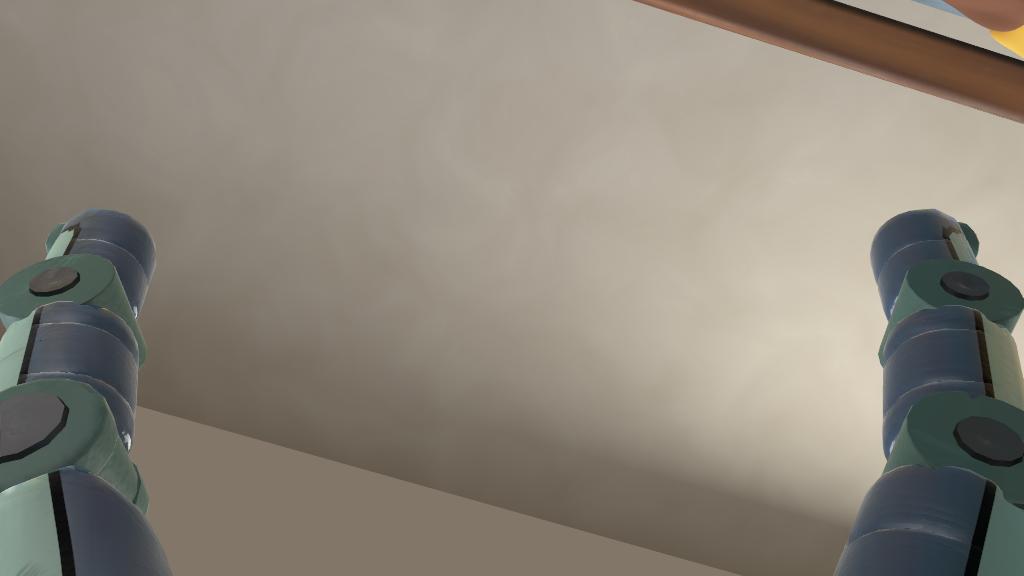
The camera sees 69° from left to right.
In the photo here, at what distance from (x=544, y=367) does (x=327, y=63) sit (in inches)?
47.82

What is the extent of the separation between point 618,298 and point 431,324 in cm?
64.1

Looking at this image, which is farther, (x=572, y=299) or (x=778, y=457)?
(x=778, y=457)

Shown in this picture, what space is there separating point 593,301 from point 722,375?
52.1 centimetres

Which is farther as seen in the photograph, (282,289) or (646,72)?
(282,289)

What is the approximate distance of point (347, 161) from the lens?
93.35 inches

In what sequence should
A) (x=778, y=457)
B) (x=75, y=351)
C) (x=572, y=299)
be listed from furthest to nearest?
(x=778, y=457) → (x=572, y=299) → (x=75, y=351)

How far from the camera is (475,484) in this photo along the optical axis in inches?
108.93

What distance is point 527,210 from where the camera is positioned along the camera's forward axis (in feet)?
7.85

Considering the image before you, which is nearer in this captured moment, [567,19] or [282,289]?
[567,19]

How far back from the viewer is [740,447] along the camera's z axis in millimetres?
2648

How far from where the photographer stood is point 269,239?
2478mm

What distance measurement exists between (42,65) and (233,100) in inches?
23.77

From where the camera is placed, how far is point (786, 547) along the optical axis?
2.78 meters

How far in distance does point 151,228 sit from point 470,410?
1.25 meters

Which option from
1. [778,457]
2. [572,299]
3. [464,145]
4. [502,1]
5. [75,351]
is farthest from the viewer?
[778,457]

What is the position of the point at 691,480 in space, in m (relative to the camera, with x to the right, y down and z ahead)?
(0.652, 0.700, 2.707)

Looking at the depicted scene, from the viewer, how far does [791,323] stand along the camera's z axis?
2.48 m

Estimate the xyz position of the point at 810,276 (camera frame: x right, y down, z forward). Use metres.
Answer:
(0.968, -0.037, 2.415)

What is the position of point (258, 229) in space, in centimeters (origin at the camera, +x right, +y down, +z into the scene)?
(-84.0, -19.4, 246.8)

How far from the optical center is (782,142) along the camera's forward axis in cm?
227.3

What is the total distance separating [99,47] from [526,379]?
67.77 inches

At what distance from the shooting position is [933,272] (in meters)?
0.08
